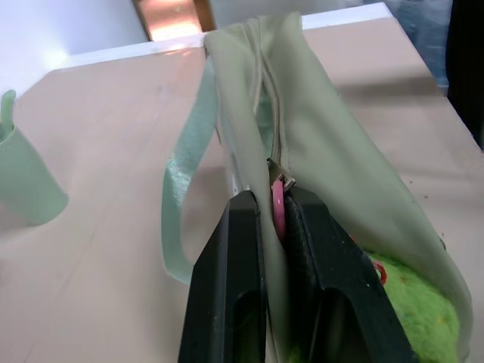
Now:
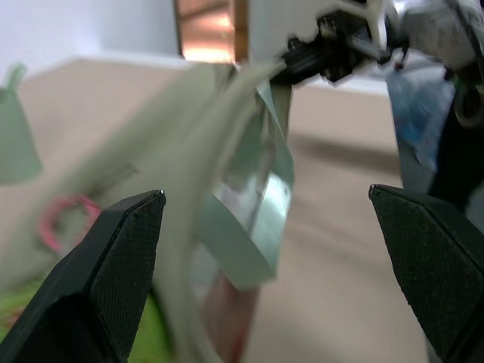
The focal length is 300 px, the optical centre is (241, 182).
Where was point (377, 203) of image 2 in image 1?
on the gripper
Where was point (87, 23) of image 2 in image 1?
[45, 31]
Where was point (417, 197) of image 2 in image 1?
on the gripper
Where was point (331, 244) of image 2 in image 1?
[409, 185]
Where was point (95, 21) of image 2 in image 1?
[53, 27]
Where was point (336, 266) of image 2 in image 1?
[426, 206]
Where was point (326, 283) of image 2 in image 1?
hidden
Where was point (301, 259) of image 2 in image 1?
hidden
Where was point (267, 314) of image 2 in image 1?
hidden
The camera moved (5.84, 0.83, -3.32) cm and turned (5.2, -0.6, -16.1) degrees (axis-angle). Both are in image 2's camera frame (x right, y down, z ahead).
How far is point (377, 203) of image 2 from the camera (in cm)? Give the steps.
In image 1: it moves with the camera, so can't triangulate
Depth by eye ≈ 10.0 cm
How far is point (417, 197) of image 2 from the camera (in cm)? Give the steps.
In image 1: it moves with the camera, so can't triangulate
Depth by eye ≈ 8.2 cm
